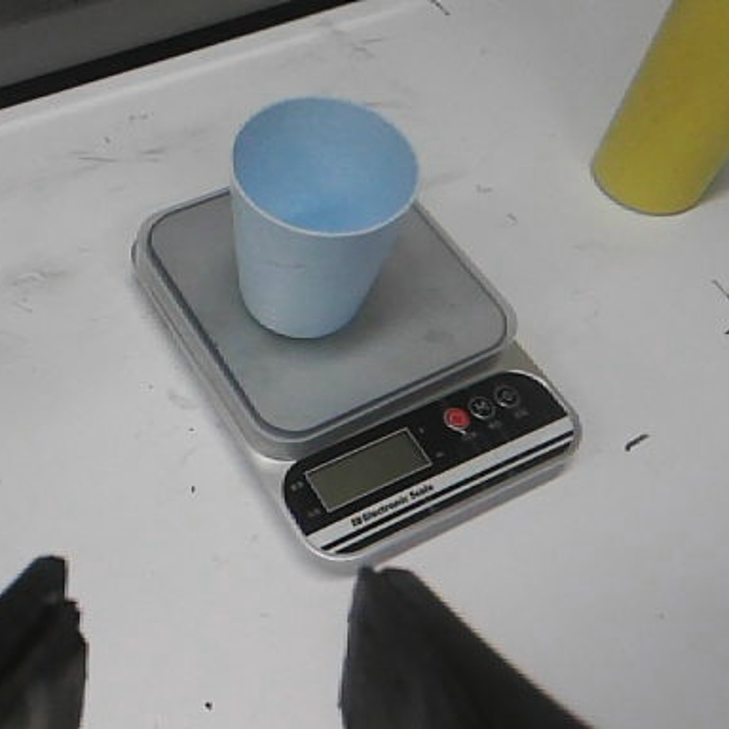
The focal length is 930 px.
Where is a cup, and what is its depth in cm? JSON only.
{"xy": [325, 169], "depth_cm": 40.6}
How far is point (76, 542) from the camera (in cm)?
40.5
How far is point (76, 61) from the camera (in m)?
0.564
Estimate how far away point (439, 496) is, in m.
0.405
